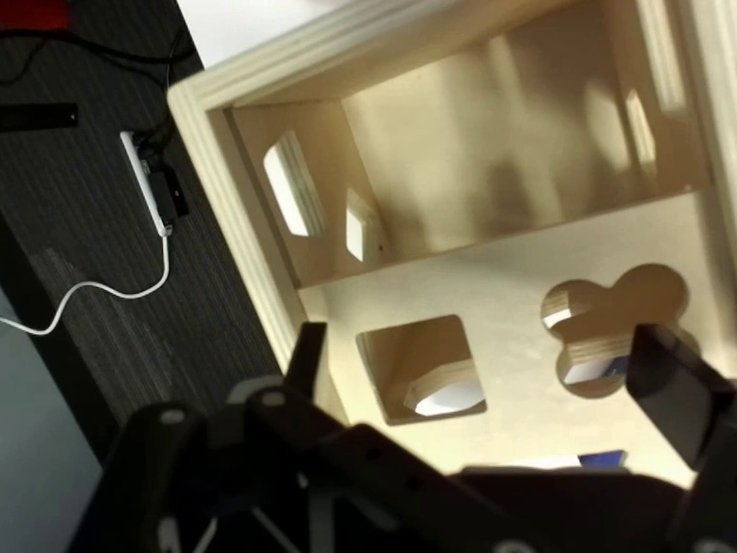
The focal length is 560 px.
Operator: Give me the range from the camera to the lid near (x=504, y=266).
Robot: About 16.0 centimetres.
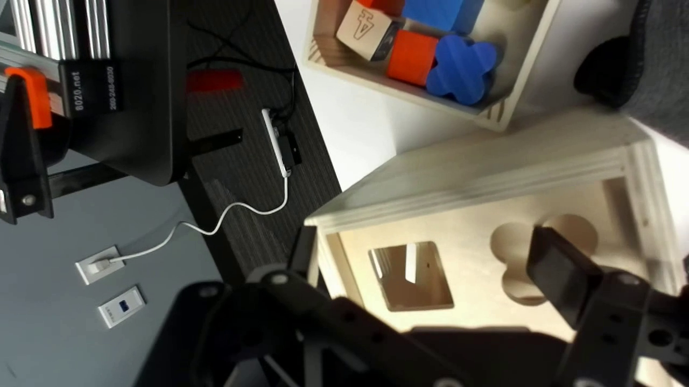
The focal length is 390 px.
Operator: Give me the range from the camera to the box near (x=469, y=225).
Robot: About 16.3 centimetres.
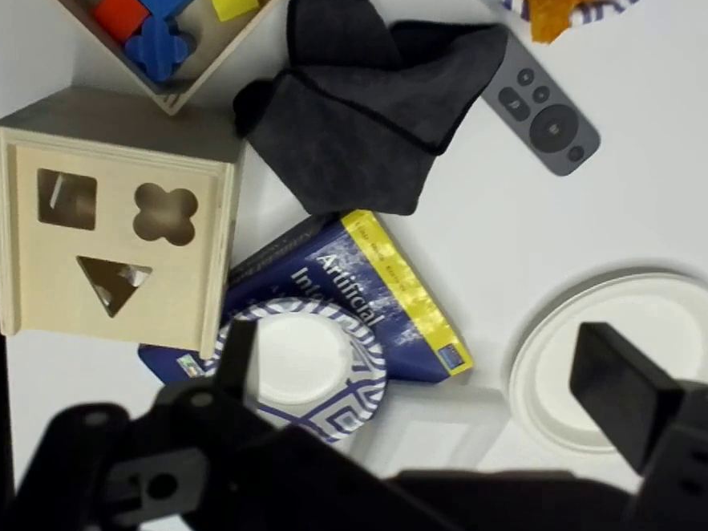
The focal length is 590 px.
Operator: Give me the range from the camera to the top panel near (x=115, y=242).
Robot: About 36.2 centimetres.
